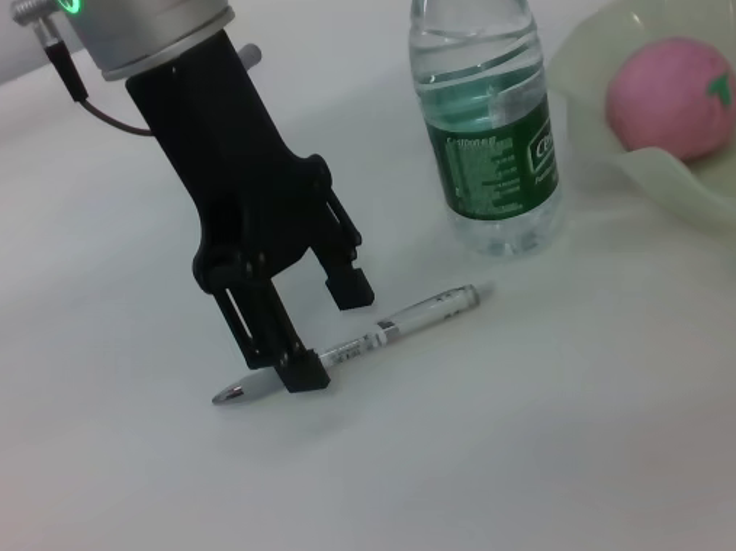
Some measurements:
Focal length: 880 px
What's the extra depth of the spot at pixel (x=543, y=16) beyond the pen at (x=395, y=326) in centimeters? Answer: Approx. 20.8 cm.
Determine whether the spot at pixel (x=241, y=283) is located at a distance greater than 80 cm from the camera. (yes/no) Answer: No.
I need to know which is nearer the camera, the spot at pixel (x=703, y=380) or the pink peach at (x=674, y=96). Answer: The spot at pixel (x=703, y=380).
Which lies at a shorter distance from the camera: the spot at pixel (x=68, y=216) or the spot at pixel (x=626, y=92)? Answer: The spot at pixel (x=626, y=92).
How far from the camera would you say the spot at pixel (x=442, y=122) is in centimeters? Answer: Approx. 41.1 cm.
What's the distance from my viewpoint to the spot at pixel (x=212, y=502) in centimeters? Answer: Approx. 39.1 cm.
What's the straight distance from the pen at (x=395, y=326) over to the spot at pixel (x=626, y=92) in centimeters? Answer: Approx. 17.1 cm.
